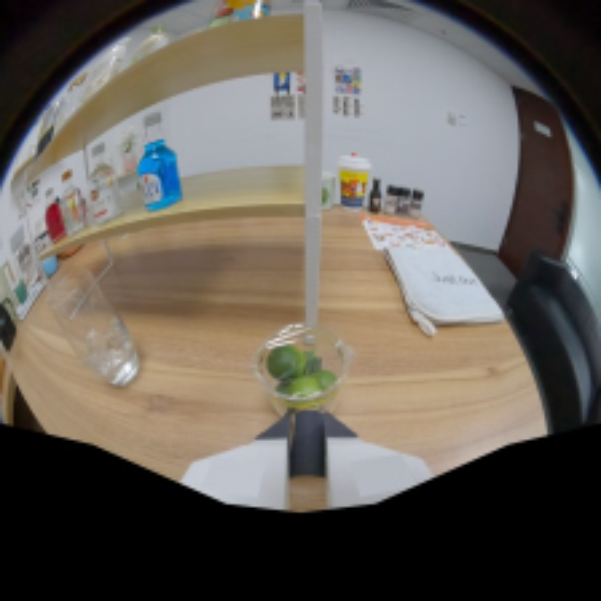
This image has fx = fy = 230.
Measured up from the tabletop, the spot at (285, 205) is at 15.8cm.
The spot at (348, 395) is 0.0cm above the tabletop.
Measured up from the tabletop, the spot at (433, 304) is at 2.1cm.
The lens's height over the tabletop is 21.3cm.
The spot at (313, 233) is 13.7cm above the tabletop.
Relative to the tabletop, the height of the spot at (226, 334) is 0.0cm.
